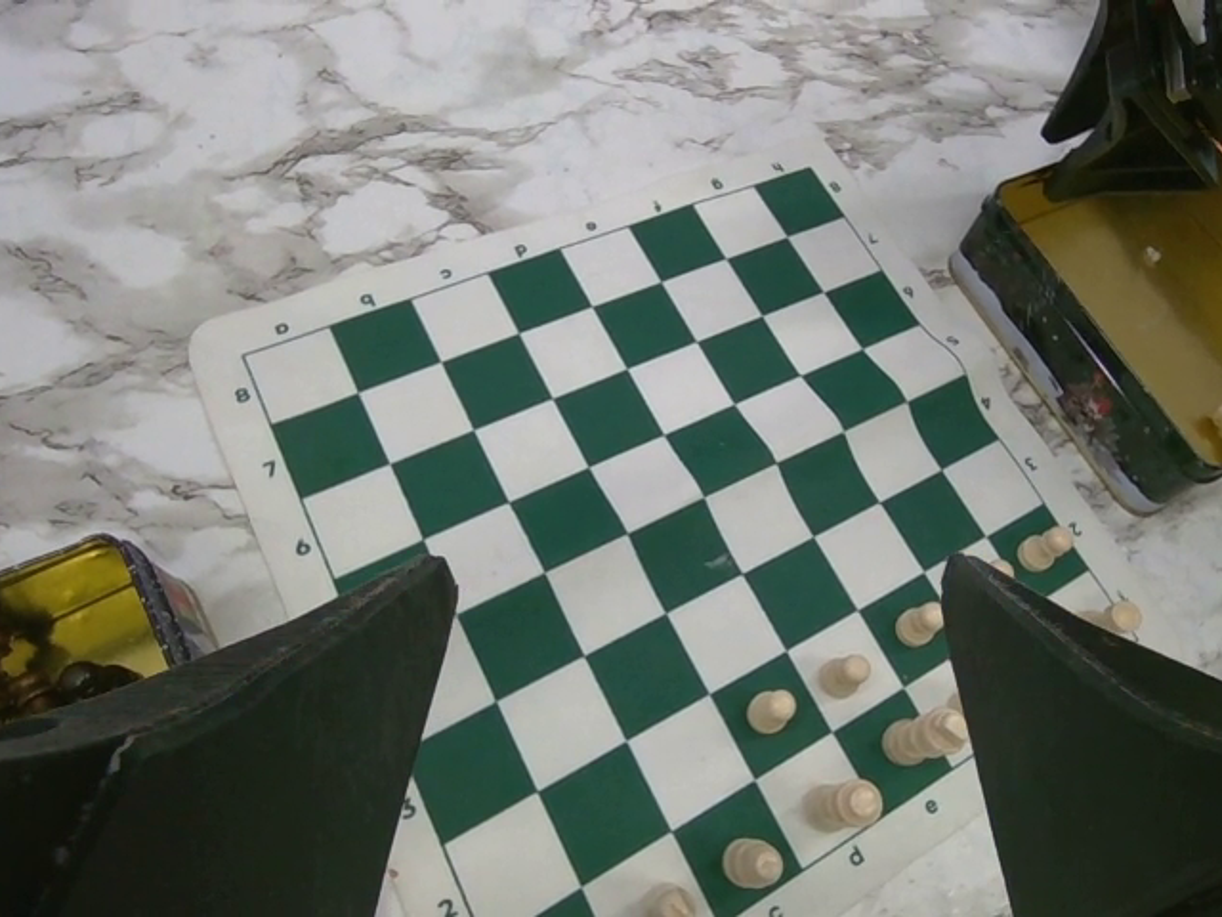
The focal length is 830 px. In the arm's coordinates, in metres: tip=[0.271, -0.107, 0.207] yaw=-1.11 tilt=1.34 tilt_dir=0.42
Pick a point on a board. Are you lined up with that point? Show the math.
Board: pixel (657, 405)
Spot straight below the gripper: (625, 737)
Offset right in the image ≈ 0.006 m
Offset up in the image ≈ 0.144 m
Image right, in the arm's axes = (cos(yaw), sin(yaw)) = (cos(-1.11), sin(-1.11)) = (0.445, -0.896)
Image up, in the arm's axes = (-sin(yaw), cos(yaw)) = (0.896, 0.445)
Move = offset right * image right + offset up * image up = 0.006 * (0.445, -0.896) + 0.144 * (0.896, 0.445) = (0.132, 0.059) m
New position = tip + move = (0.271, -0.107) + (0.132, 0.059) = (0.403, -0.048) m
Distance to move = sqrt(0.132^2 + 0.059^2) = 0.145 m
Lined up (within 0.02 m)? 0.145 >= 0.02, so no
